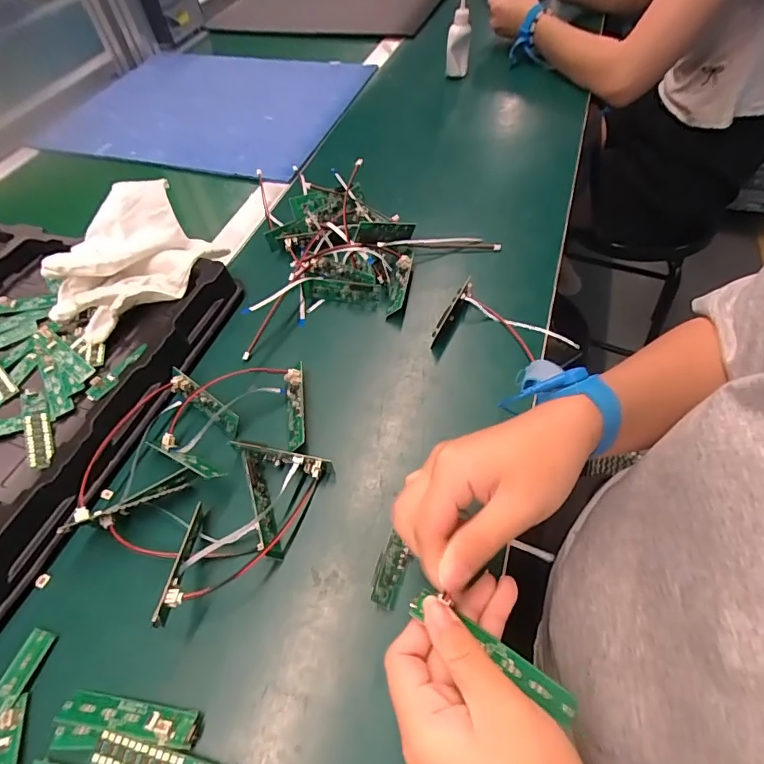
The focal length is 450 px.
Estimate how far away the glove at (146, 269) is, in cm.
44.9
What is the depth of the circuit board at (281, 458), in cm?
34.7
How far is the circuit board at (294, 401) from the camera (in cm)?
37.5
